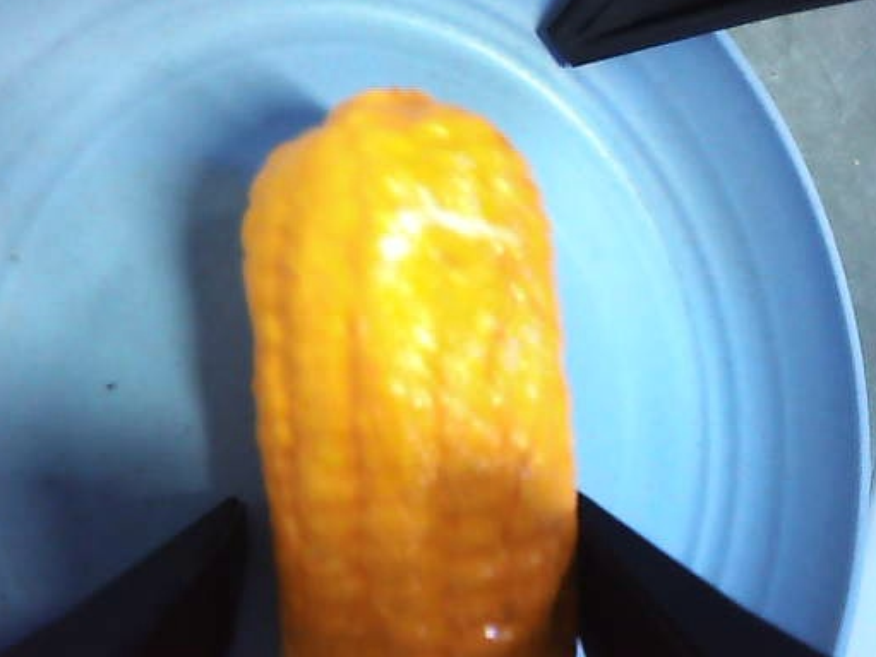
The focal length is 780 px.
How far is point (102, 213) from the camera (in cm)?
12.8
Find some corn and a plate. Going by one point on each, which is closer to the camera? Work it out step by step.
Corn: at (415, 433), depth ≈ 9.9 cm
Plate: at (76, 88), depth ≈ 12.4 cm
Depths: 9.9 < 12.4
Closer to the camera: corn
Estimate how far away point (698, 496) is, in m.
0.18
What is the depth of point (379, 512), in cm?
9.9
